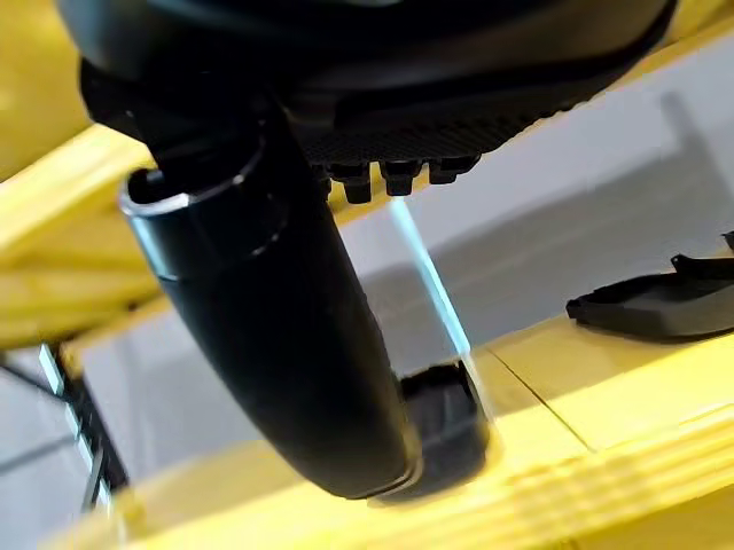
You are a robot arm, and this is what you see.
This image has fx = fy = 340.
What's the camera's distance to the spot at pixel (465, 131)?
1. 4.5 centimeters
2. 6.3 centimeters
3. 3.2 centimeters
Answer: 2.
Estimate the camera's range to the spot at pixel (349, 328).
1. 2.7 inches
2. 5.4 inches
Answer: 1.
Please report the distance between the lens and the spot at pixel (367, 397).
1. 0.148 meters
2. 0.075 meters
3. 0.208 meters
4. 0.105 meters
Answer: 2.
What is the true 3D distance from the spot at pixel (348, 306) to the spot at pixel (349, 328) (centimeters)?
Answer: 0.4 centimeters
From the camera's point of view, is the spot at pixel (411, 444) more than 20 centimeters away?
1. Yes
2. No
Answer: 2.
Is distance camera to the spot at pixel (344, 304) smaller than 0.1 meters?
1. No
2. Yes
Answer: 2.
